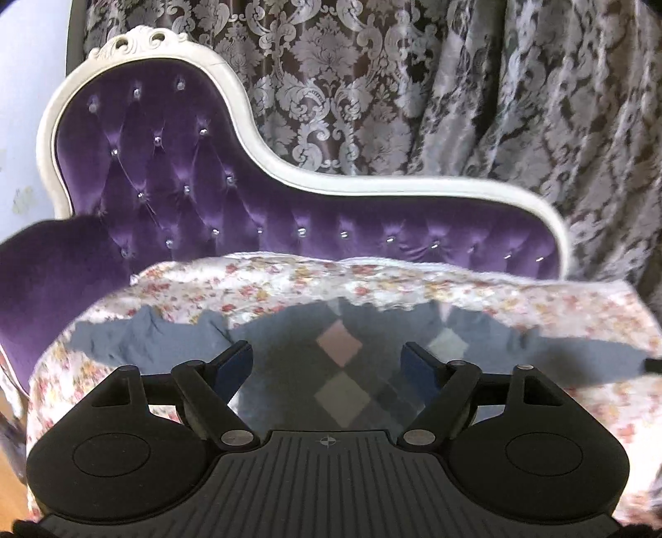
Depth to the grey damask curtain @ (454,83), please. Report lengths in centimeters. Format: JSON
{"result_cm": 46.6}
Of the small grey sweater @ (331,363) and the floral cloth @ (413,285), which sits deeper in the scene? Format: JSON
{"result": "floral cloth"}
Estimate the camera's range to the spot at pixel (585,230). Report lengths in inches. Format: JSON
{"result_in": 22.5}
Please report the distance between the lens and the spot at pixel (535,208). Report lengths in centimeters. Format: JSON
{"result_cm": 57.5}
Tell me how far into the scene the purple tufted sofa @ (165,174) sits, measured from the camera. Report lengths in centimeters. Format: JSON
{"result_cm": 55.0}
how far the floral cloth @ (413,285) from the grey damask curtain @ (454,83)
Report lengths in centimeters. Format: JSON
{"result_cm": 40.3}
